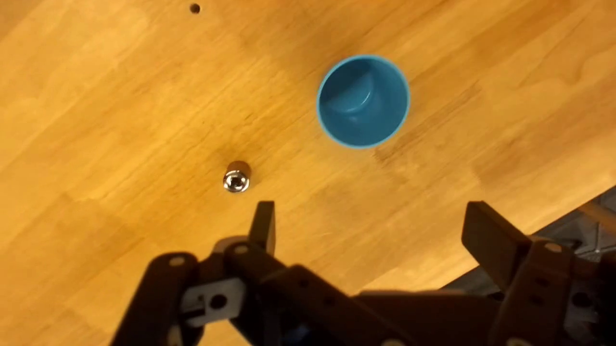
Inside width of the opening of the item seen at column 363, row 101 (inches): 3
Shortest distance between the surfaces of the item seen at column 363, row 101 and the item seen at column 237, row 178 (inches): 4
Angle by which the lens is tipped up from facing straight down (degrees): 23
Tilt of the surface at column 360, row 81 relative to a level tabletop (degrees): 5
